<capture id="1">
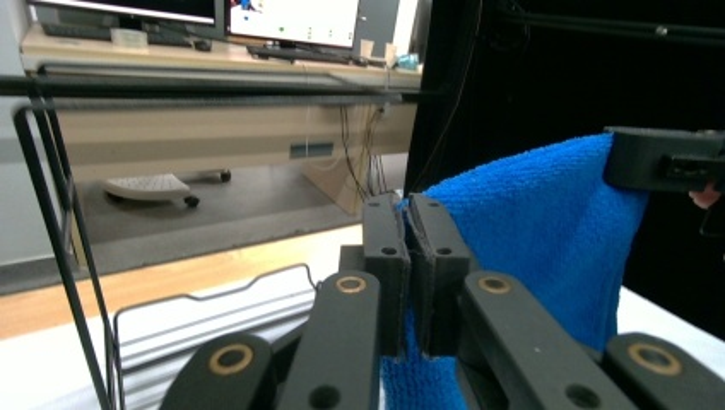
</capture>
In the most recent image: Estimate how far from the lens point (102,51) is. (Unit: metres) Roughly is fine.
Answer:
1.1
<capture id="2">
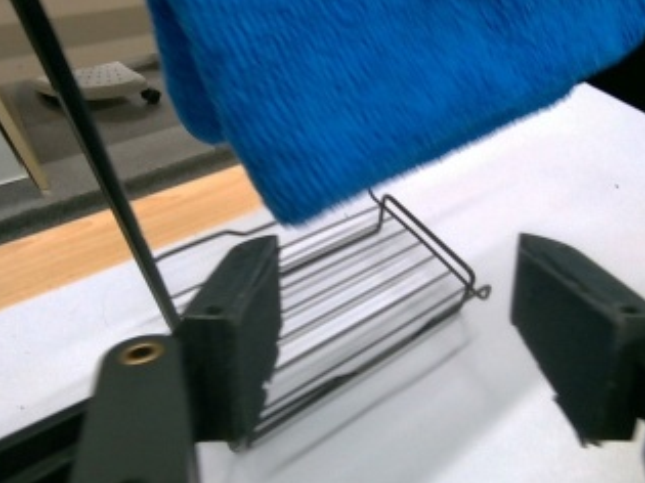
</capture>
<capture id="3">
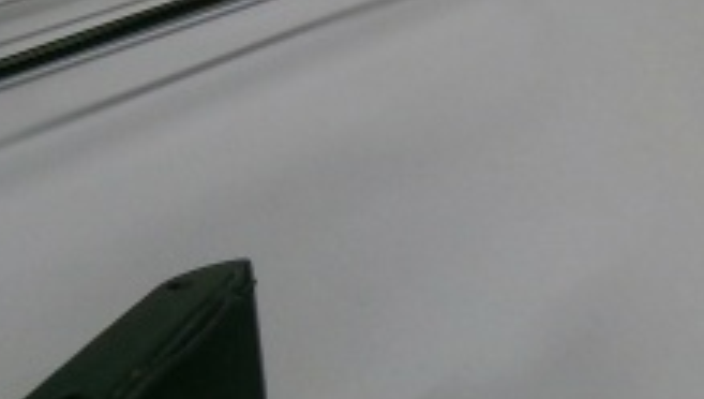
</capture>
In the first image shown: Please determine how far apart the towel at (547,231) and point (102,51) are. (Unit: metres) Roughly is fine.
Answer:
1.3
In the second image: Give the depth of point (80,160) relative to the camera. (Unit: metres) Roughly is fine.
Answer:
1.5
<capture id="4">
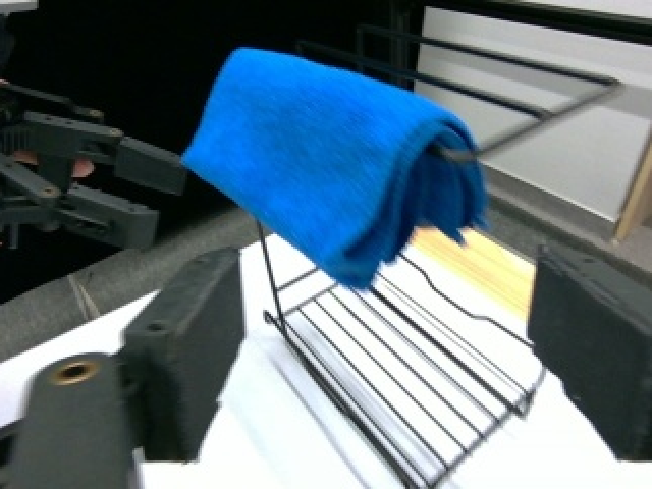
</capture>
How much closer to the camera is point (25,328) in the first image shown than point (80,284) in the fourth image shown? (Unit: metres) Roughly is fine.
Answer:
1.1
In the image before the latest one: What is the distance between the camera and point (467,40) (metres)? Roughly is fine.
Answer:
0.2
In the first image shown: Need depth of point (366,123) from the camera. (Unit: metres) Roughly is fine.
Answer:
1.7
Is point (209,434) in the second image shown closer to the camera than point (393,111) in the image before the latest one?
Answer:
Yes.
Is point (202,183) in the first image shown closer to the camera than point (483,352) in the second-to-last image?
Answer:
No.
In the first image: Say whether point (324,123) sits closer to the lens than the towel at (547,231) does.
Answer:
No.
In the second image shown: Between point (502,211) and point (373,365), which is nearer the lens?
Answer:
point (373,365)
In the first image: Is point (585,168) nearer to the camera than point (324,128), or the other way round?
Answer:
point (585,168)
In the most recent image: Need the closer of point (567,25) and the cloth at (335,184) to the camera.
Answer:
cloth at (335,184)
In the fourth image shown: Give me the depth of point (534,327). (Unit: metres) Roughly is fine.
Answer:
0.1
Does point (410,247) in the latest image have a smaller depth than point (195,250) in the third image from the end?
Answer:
No.
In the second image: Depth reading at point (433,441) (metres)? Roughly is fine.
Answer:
0.3
